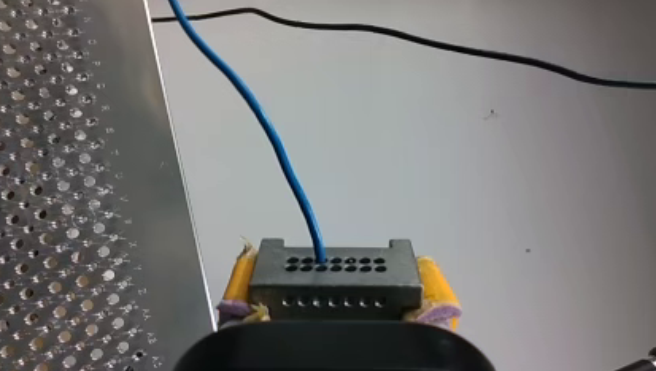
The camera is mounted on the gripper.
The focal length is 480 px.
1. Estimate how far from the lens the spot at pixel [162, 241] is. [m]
Around 0.41 m
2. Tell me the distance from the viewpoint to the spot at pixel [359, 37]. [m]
Around 1.28 m
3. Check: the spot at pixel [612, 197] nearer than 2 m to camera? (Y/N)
Y
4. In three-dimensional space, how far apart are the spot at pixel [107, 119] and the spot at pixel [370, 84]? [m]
Around 0.93 m
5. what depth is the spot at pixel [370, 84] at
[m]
Around 1.27 m
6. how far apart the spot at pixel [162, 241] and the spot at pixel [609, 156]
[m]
Around 1.47 m
